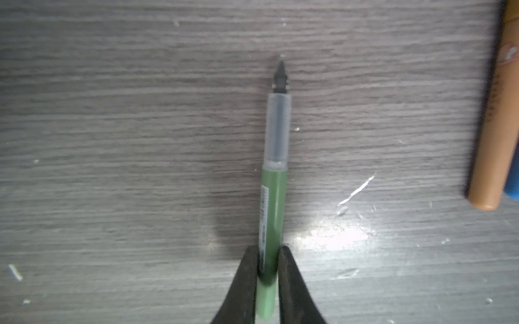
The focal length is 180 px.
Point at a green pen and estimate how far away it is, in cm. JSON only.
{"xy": [280, 99], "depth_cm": 7.2}
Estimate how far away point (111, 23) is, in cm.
7.3
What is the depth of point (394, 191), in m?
0.093
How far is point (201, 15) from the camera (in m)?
0.074
